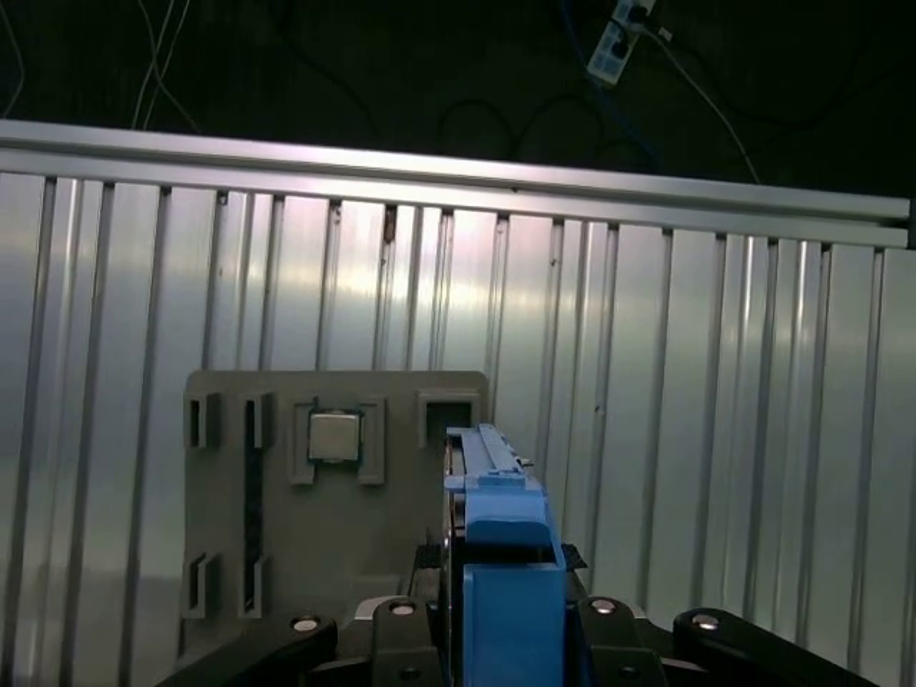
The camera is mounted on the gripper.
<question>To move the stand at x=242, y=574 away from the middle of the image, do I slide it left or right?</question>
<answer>Left.</answer>
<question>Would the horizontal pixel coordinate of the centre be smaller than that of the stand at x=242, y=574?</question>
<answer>No.</answer>
